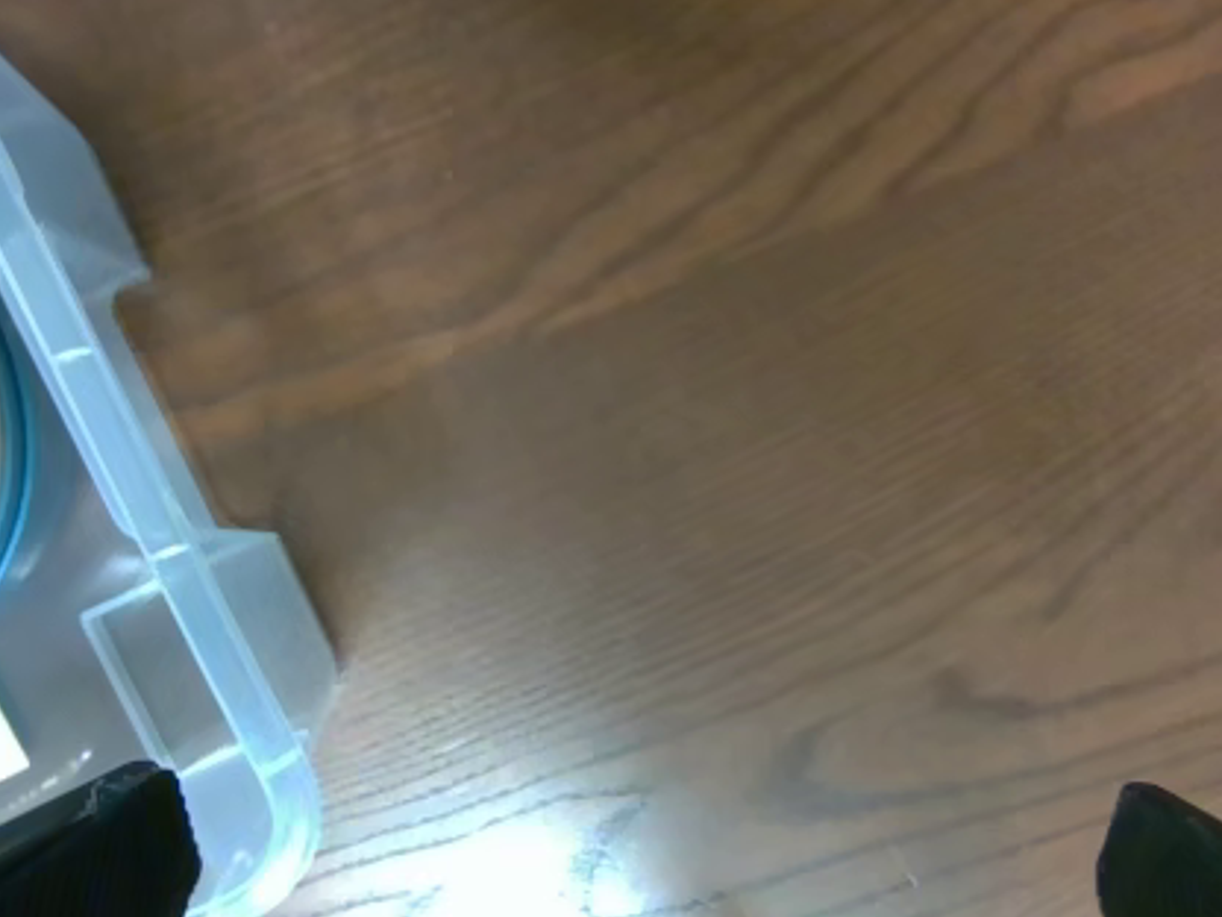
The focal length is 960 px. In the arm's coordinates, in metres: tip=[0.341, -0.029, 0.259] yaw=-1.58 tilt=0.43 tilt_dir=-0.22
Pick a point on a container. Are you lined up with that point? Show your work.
Container: at (148, 642)
Where the gripper would land: (570, 588)
Error right in the image ≈ -0.153 m
Error up in the image ≈ -0.019 m
Image right, in the arm's axes = (cos(yaw), sin(yaw)) = (cos(-1.58), sin(-1.58)) = (-0.009, -1.000)
Image up, in the arm's axes = (-sin(yaw), cos(yaw)) = (1.000, -0.009)
Move = error right · image right + error up · image up = -0.153 · (-0.009, -1.000) + (-0.019) · (1.000, -0.009) = (-0.018, 0.153) m
Goal = tip + move = (0.341, -0.029) + (-0.018, 0.153) = (0.323, 0.124) m
Length of the move = √((-0.018)² + 0.153²) = 0.154 m
Lined up (within 0.02 m)? 0.154 ≥ 0.02, so no
